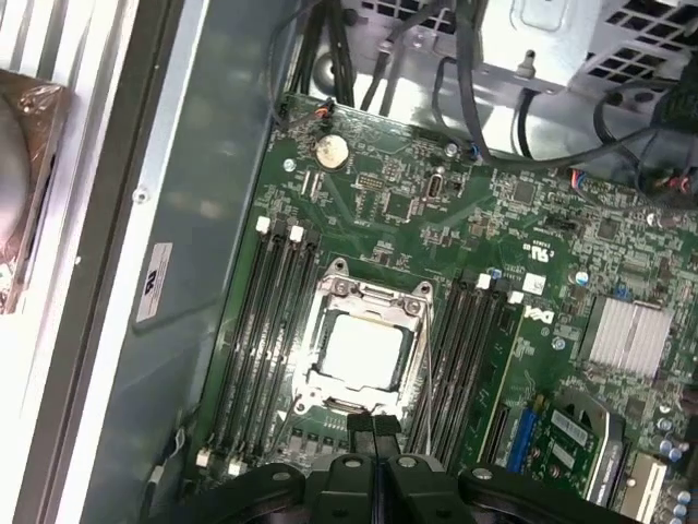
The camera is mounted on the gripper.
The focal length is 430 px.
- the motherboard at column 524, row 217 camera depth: 27.4cm.
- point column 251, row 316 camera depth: 27.5cm.
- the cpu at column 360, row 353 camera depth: 27.0cm.
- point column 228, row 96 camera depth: 18.2cm.
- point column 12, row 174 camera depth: 27.5cm.
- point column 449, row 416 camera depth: 27.7cm.
